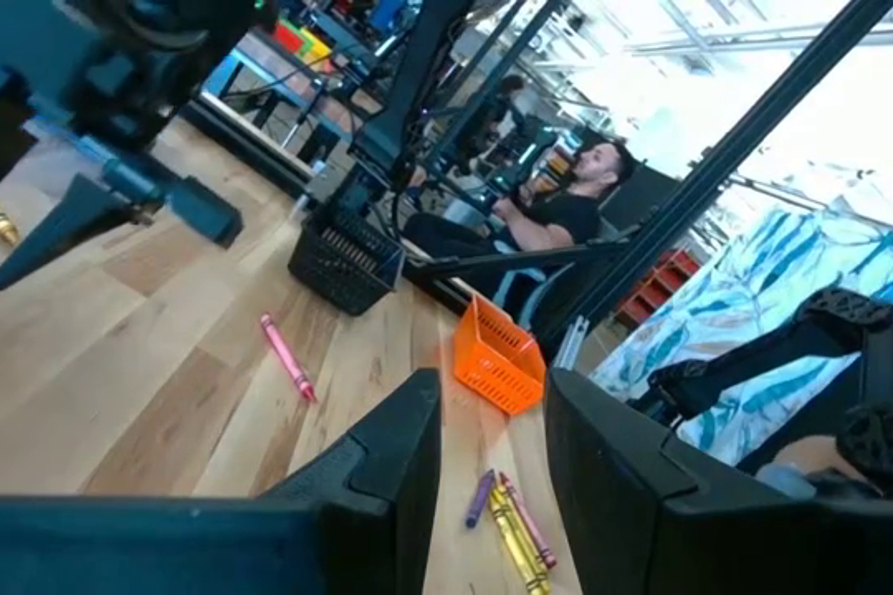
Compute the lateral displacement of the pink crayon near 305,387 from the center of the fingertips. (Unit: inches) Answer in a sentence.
Compared with the fingertips, the pink crayon near 305,387 sits off to the side by 5 inches left.

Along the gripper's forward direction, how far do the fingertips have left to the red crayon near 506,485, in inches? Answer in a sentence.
Projected onto the approach axis, the distance from the fingertips to the red crayon near 506,485 comes to 12 inches.

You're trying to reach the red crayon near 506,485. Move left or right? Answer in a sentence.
From the hand's current position, the red crayon near 506,485 is to the right.

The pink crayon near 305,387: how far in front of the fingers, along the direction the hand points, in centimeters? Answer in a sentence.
Looking down the gripper's axis, the fingertips are behind the pink crayon near 305,387 by 26 centimeters.

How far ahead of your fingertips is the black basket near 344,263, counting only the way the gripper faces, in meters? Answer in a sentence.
In the gripper's forward direction, the gap from the tips to the black basket near 344,263 measures 0.41 meters.

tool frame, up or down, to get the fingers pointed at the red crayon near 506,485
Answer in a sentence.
To aim directly at the red crayon near 506,485, the end effector must shift, in its own frame, down.

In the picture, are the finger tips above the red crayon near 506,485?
Yes.

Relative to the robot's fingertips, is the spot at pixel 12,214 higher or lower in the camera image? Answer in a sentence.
In the camera image, the spot at pixel 12,214 appears higher than the robot's fingertips.

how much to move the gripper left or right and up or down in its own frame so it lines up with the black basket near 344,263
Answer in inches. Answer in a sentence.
The in-plane displacement from the gripper axis to the black basket near 344,263 amounts to 5 inches left and 4 inches down.

